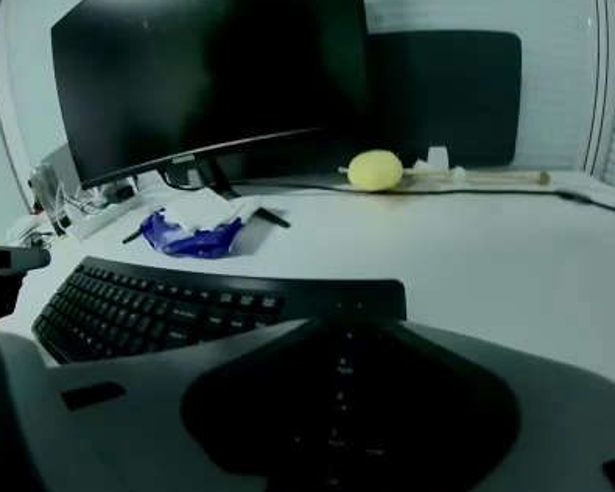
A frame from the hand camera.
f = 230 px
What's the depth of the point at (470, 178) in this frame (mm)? About 327 mm from the camera.
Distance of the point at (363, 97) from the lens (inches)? About 10.9 in from the camera.
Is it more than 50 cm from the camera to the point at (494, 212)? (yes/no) No.
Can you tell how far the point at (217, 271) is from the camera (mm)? Depth: 288 mm.
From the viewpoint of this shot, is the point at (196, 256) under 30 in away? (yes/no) Yes.
